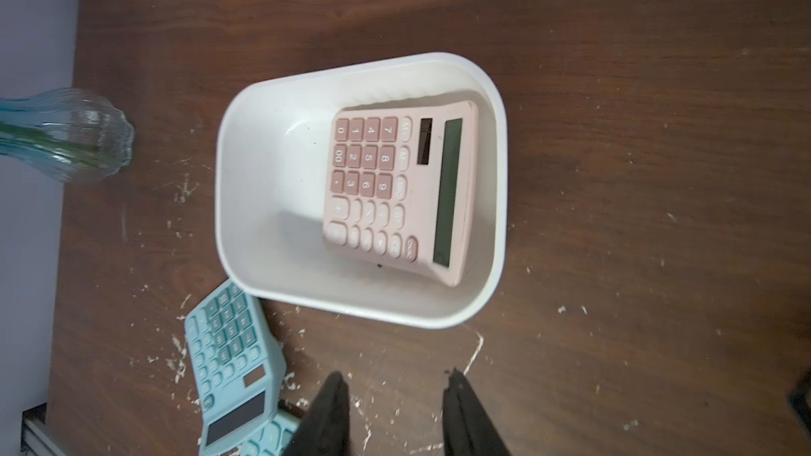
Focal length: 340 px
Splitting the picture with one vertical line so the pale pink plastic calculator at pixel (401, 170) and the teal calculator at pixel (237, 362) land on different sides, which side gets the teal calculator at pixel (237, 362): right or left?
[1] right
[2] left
2
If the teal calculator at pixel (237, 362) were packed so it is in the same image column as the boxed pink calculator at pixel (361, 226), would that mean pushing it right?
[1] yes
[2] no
1
